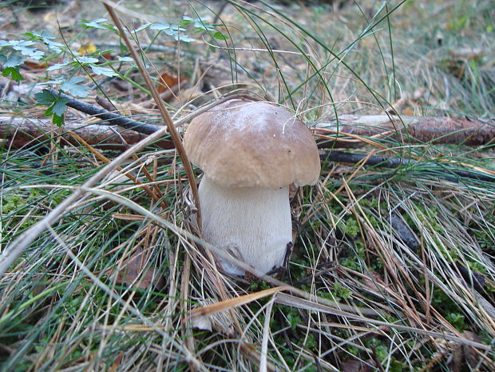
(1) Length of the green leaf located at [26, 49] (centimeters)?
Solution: 2.2 cm
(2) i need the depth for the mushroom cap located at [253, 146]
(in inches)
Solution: 7.0 in
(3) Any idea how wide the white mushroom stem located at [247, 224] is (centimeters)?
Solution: 5.3 cm
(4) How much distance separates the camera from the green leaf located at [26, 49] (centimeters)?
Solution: 21.1 cm
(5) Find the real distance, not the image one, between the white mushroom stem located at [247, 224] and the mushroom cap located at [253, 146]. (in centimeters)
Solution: 5.1 cm
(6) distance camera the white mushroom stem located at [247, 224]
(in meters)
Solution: 0.206 m
